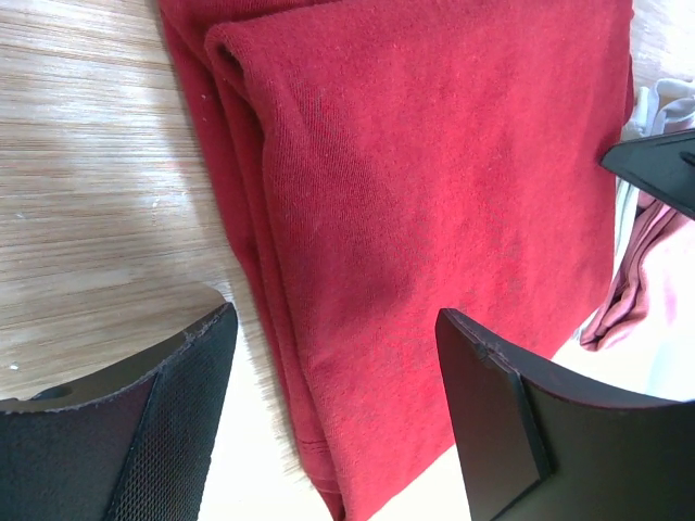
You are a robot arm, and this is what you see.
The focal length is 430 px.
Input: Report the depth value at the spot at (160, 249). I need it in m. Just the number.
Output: 0.131
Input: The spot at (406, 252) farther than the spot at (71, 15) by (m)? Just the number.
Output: 0.053
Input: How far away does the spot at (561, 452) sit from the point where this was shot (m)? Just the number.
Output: 0.066
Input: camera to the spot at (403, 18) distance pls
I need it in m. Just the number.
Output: 0.129
